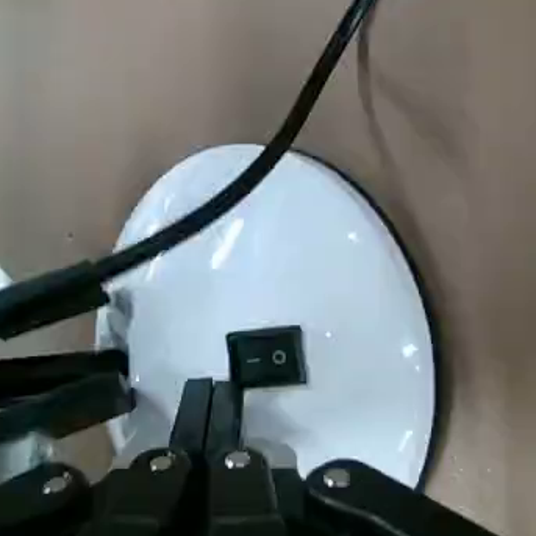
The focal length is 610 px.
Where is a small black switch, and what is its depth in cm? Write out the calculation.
Position in the image: (266, 357)
Endpoints: (263, 330), (268, 384)
Apparent size = √((268 − 263)² + (384 − 330)²) = 54 px
Actual size ≈ 1.6 cm
Depth = focal length × actual size / apparent size = 610 × 1.6 / 54 = 18.1 cm
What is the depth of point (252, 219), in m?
0.189
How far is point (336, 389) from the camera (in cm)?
16.7
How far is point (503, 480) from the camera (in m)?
0.144
